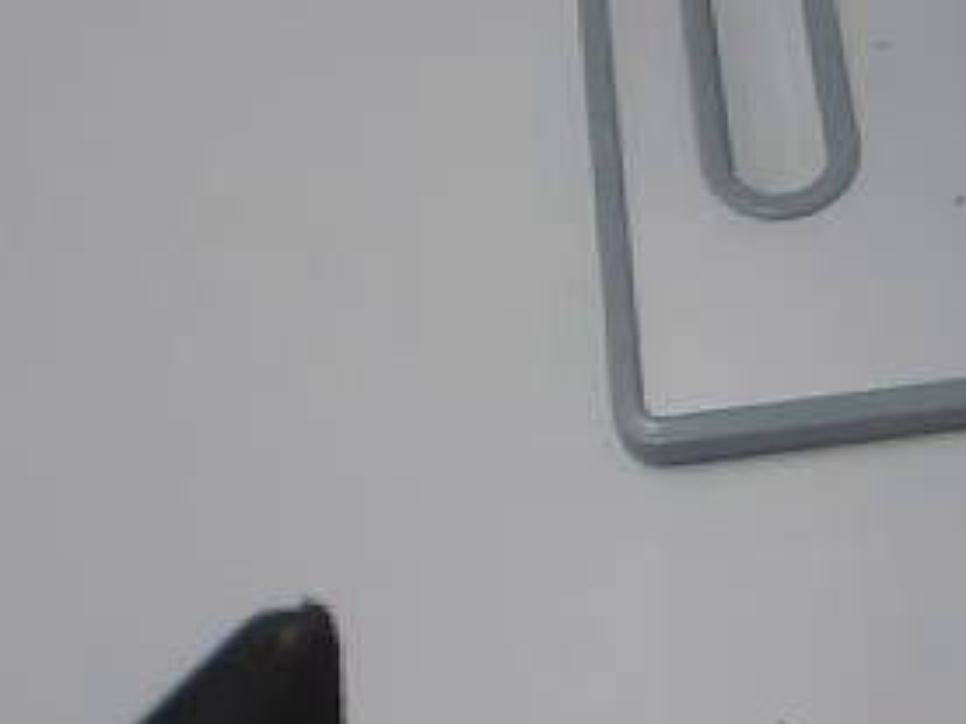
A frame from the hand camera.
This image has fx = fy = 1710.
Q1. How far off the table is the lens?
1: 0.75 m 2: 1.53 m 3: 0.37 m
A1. 3

